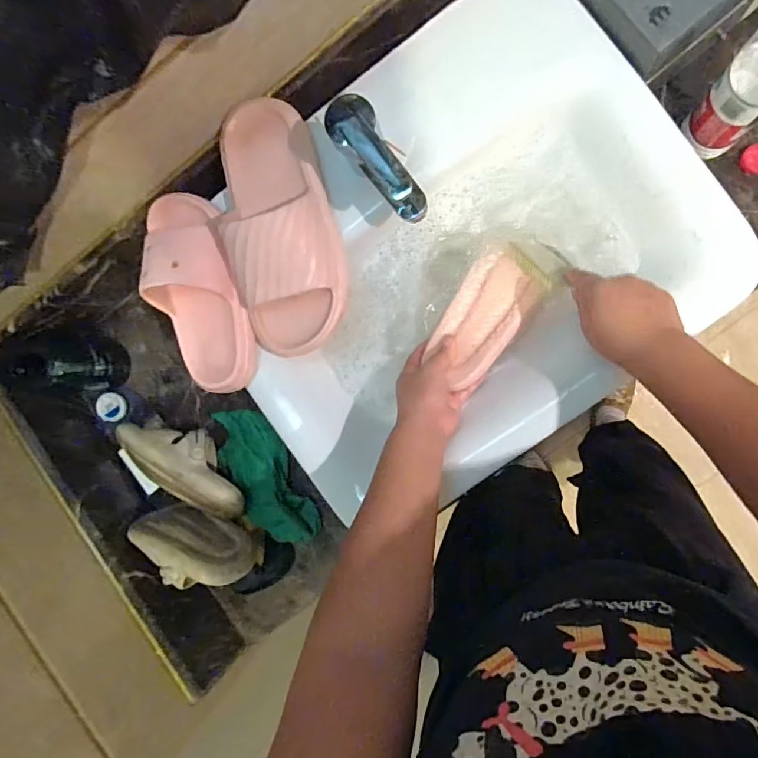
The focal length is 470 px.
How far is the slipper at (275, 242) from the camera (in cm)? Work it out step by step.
Opposite edges: (240, 105), (315, 349)
Actual size across the view ≈ 26.2 cm
Size in pixels = sqrt((315 - 240)^2 + (349 - 105)^2) = 255 px
Depth = focal length * actual size / size in pixels = 470 * 26.2 / 255 = 48.3 cm
